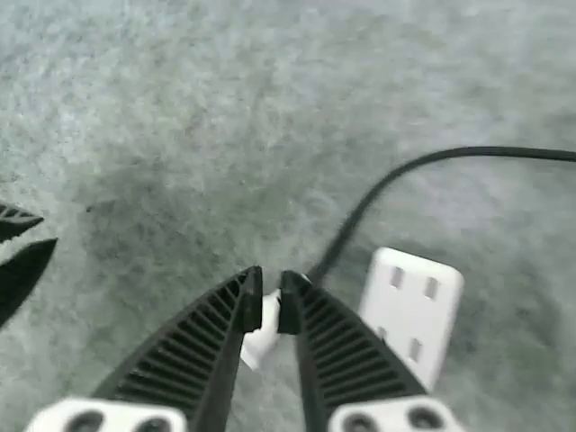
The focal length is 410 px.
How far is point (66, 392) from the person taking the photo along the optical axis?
0.18m

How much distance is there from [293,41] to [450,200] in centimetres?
10.6

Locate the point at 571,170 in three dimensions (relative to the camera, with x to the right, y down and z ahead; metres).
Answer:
(0.116, -0.017, 0.165)

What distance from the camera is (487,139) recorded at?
0.17 metres

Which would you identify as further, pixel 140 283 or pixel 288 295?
pixel 140 283

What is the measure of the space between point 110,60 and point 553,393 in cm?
25.5

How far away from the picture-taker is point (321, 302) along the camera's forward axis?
114 mm

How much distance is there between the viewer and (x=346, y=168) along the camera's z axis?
18.2cm

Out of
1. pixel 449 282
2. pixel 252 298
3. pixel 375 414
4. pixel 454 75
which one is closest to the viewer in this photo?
pixel 375 414

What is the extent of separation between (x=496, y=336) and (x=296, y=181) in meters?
0.10

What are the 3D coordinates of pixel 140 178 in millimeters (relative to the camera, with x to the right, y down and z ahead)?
(-70, -16, 202)

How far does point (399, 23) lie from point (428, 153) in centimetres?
6.4

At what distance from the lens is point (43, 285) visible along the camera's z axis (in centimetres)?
19.8

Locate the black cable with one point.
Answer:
(403, 169)

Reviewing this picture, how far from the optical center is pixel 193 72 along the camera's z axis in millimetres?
209

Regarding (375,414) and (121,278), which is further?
(121,278)

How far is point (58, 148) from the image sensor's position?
21.4 cm

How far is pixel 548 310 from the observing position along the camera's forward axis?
15.6 cm
